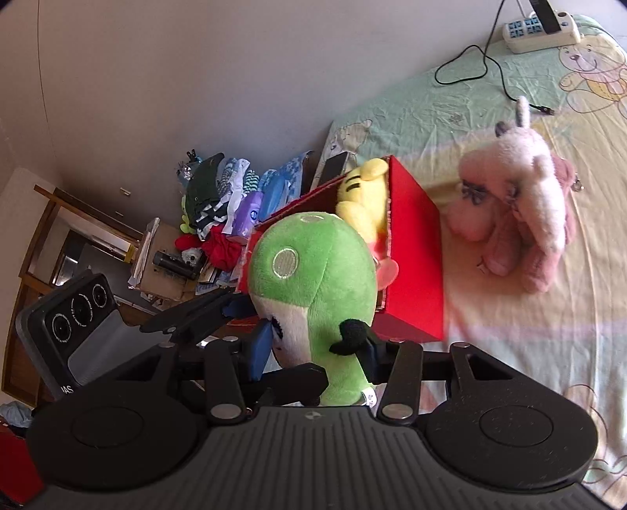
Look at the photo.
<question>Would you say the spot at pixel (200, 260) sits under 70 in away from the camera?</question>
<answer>Yes.</answer>
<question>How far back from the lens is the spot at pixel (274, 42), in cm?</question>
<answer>58.0 cm.</answer>
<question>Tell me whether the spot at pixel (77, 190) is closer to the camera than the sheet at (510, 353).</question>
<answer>No.</answer>
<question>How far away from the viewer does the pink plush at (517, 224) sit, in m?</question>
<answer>0.256 m.</answer>
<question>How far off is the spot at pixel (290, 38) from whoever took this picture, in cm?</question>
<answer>56.1 cm.</answer>
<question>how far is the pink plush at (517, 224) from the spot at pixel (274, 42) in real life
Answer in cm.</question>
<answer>66.5 cm.</answer>
